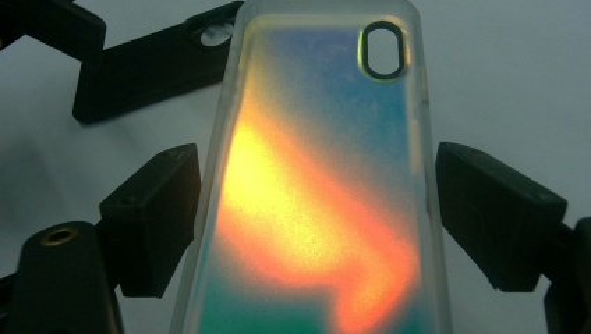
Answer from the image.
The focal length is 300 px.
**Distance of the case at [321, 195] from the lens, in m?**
approximately 0.087 m

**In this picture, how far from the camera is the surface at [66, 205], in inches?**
approximately 8.5 in

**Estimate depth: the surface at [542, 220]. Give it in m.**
approximately 0.065 m

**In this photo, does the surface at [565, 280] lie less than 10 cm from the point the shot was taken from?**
yes

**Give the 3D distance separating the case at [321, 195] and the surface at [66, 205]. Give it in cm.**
approximately 21.5 cm

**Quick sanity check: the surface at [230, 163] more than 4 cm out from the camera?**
yes

